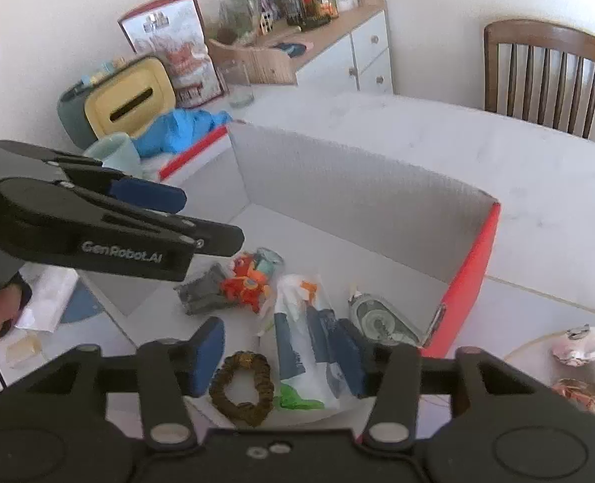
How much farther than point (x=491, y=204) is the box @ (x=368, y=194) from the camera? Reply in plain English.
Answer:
The gap is 8.3 centimetres.
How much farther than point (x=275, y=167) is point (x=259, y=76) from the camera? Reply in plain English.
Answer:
The gap is 31.7 centimetres.
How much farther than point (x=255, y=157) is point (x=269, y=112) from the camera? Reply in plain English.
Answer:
The gap is 22.4 centimetres.
